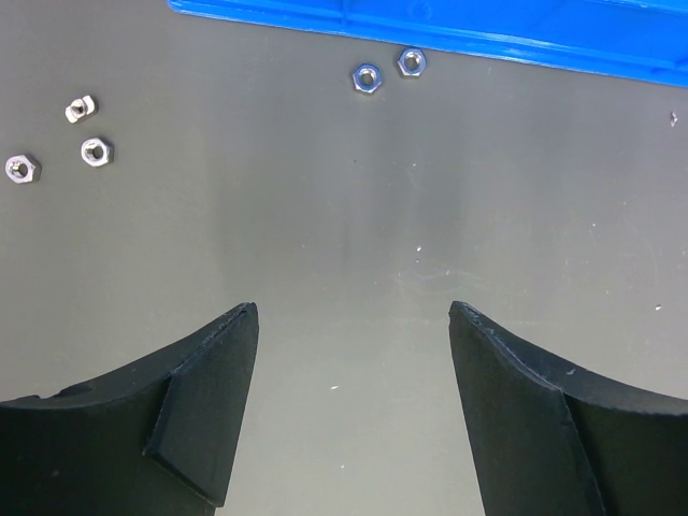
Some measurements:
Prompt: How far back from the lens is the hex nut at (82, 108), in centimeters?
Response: 20.8 cm

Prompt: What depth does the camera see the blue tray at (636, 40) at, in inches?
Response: 6.9 in

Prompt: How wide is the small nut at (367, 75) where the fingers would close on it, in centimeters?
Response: 1.5 cm

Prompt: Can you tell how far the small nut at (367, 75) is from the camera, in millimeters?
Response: 214 mm

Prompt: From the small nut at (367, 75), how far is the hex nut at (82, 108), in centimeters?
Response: 14.4 cm

